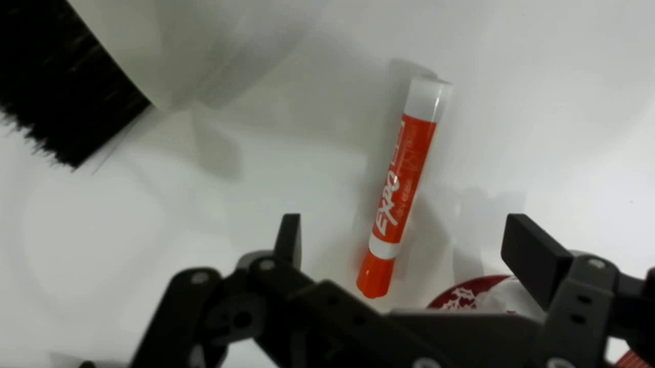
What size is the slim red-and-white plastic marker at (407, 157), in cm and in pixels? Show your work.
Real size ~ 11.6 cm
Edges: (365, 295), (433, 77)
Size in the image = sqrt((433 - 365)**2 + (295 - 77)**2) = 228 px
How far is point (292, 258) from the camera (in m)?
0.13
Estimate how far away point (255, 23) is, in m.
0.16
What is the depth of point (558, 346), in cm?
7.4
